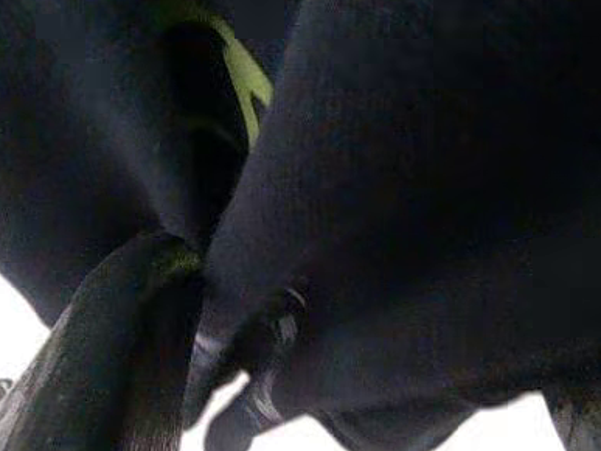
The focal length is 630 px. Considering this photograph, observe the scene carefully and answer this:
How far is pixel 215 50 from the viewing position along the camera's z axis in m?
0.086

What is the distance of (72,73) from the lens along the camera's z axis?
0.288 ft

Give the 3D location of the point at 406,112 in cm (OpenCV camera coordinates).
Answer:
(0.9, -1.0, 5.7)

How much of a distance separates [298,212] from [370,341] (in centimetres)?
2.1

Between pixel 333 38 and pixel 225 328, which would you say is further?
pixel 225 328

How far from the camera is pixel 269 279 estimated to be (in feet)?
0.275

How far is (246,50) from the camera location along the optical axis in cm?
8.4

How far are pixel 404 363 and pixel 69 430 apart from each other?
38 millimetres

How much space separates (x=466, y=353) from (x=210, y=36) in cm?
5.2

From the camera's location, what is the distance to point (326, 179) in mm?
64

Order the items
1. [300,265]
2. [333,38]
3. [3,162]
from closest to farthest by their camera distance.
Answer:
[333,38] → [300,265] → [3,162]

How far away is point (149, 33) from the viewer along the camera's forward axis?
0.271ft

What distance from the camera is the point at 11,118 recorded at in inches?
3.70

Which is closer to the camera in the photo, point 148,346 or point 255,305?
point 148,346

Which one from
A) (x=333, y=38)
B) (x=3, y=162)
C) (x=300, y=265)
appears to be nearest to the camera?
(x=333, y=38)

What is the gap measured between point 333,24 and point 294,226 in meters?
0.024

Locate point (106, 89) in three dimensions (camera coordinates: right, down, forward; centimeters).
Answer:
(-2.7, -1.9, 8.8)

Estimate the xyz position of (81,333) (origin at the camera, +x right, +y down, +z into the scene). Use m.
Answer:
(-0.024, 0.012, 0.066)

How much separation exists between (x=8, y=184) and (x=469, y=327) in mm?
78

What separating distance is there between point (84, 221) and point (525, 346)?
0.249 ft

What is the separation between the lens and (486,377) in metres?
0.068

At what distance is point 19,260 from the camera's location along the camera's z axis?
0.114m
